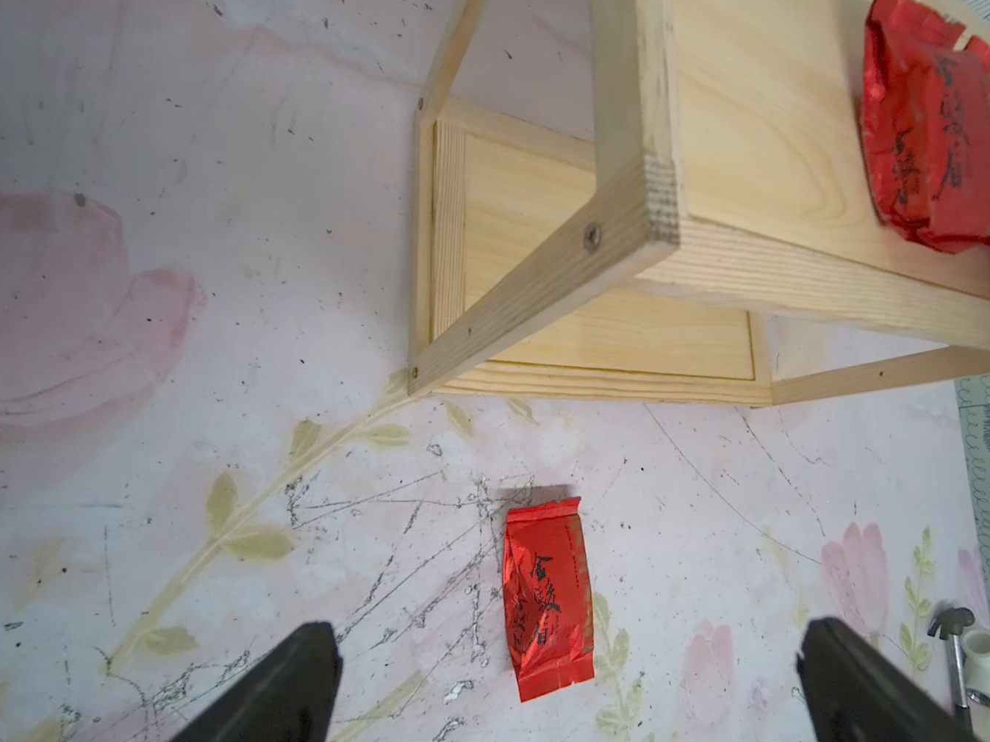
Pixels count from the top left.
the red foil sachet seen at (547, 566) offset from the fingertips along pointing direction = 15.7 cm
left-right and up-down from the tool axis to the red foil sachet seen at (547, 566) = Left by 1.4 cm, down by 14.9 cm
